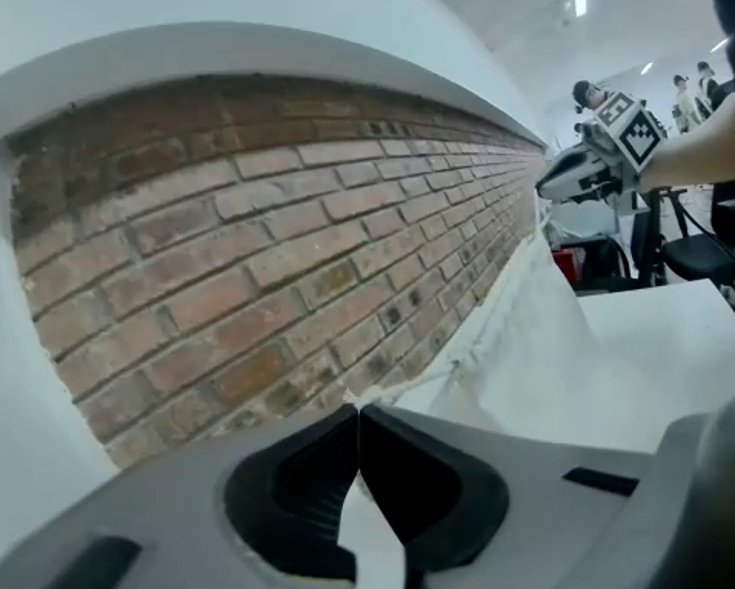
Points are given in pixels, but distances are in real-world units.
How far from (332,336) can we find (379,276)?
15.4cm

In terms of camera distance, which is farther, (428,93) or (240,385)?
(428,93)

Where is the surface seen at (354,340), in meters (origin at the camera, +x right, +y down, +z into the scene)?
(-0.023, 0.082, 0.406)

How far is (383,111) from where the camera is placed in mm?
548

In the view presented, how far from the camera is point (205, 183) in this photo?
0.28m

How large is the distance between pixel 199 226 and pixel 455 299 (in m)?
0.60

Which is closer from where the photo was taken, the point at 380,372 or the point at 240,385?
the point at 240,385

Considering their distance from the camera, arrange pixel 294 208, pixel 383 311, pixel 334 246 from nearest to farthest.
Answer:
pixel 294 208, pixel 334 246, pixel 383 311

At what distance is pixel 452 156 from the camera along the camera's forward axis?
750 millimetres

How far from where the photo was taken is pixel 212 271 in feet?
0.92

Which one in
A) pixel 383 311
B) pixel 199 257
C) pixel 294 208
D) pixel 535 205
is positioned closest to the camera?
pixel 199 257

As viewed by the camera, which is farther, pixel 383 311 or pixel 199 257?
pixel 383 311

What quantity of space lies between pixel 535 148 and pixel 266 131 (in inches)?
141.31

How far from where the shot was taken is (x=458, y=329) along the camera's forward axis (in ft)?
1.98

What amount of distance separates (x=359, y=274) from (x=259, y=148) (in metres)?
0.29

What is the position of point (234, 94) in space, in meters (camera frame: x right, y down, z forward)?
(-0.238, -0.367, 0.304)

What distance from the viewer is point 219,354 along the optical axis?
272mm

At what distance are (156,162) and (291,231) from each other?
0.776 ft

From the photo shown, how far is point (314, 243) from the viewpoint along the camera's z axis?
381 mm

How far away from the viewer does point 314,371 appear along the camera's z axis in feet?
1.16

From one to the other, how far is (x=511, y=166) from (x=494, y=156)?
0.31 meters

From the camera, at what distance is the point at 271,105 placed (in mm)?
350

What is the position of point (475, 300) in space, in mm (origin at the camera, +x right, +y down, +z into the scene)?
(335, 19, 685)
